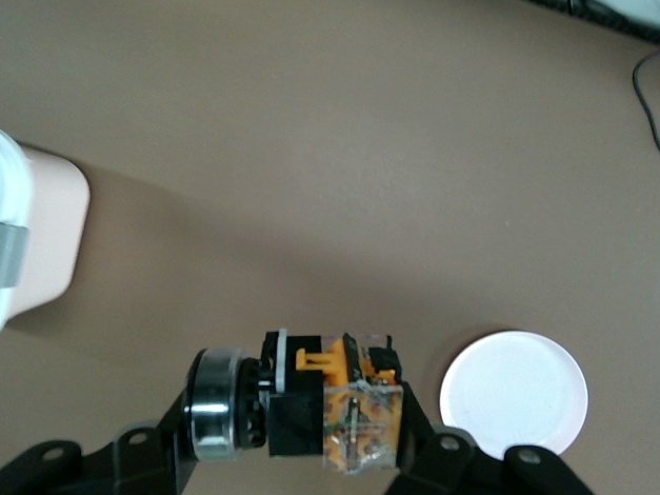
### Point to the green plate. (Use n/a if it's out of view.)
n/a

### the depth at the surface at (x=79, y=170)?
54.5 centimetres

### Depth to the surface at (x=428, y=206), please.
52.0 centimetres

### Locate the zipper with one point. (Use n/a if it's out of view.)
n/a

